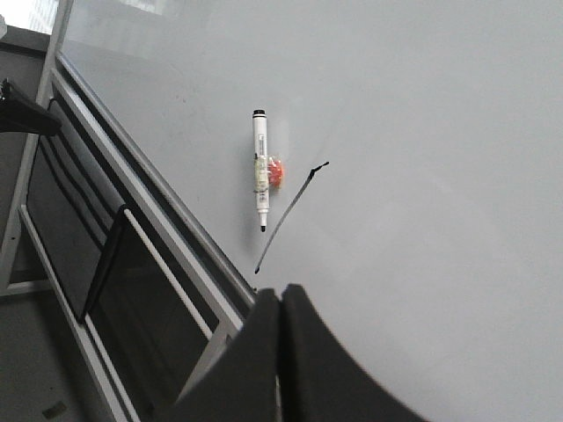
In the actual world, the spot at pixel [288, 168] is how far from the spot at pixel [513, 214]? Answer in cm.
23.1 cm
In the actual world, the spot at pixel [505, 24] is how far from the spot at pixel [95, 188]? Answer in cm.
69.6 cm
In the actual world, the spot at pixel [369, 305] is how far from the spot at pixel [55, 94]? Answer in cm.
84.2 cm
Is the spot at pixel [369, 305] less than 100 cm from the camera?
yes
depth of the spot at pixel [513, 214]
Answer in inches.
12.8 in
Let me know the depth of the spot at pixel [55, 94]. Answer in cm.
93.4 cm
